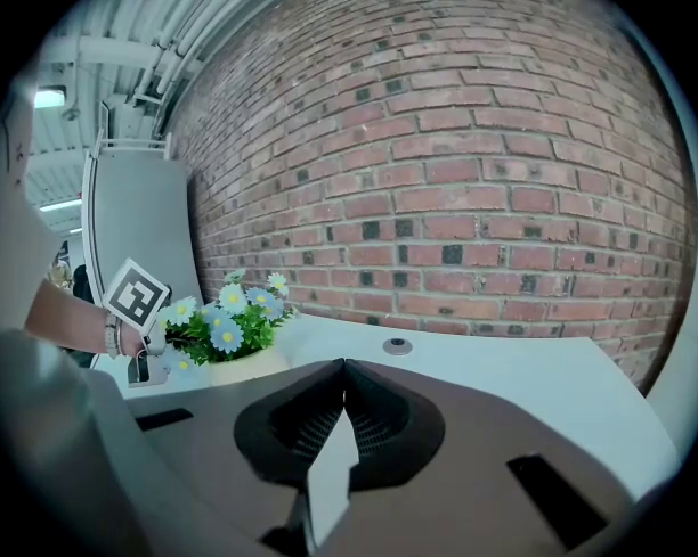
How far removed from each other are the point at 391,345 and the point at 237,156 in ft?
2.733

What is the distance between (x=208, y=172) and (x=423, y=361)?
113.9cm

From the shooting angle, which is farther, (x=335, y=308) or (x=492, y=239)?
(x=335, y=308)

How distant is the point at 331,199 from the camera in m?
0.416

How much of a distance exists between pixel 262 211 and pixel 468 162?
58.6 centimetres

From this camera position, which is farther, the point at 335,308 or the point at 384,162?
the point at 335,308

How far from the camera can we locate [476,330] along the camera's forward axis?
1.115 ft

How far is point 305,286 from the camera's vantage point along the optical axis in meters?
0.520

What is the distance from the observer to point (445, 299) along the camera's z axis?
358 mm

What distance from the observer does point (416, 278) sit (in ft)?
1.231

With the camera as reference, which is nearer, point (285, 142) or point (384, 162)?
point (384, 162)

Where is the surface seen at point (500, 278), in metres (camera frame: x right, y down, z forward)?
(0.317, 0.000, 0.295)

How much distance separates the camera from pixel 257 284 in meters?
0.626

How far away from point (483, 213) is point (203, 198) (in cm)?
114.2

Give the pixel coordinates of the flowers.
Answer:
(227, 314)

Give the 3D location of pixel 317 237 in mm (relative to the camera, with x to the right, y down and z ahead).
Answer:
(-85, -112, 458)

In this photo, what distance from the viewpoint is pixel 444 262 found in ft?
1.119

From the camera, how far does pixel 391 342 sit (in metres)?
0.364
